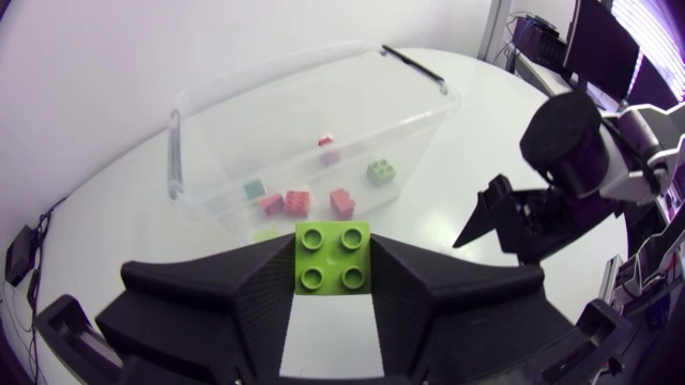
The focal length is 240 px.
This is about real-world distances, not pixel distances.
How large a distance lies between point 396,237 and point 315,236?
23.9cm

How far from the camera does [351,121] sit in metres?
0.390

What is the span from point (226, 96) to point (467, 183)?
387mm

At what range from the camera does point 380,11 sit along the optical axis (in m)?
0.617

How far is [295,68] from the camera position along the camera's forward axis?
291 mm

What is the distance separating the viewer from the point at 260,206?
0.633ft

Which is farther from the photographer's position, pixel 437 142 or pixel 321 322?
pixel 437 142

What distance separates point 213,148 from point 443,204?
0.342 m

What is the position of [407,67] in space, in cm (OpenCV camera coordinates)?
(9.0, -12.9, 26.4)

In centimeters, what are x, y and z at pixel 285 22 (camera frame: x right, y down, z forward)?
(-11.4, -36.6, 49.7)

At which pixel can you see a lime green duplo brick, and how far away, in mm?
[333,263], 93 mm

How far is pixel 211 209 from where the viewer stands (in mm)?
149

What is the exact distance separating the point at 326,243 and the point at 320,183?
0.115m

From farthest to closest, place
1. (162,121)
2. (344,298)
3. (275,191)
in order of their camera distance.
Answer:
(162,121), (344,298), (275,191)

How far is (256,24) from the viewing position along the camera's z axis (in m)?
0.458

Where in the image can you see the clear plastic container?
(311,66)

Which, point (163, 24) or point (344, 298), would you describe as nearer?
point (344, 298)

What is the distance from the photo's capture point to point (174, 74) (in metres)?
0.419

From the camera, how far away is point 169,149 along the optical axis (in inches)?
7.34
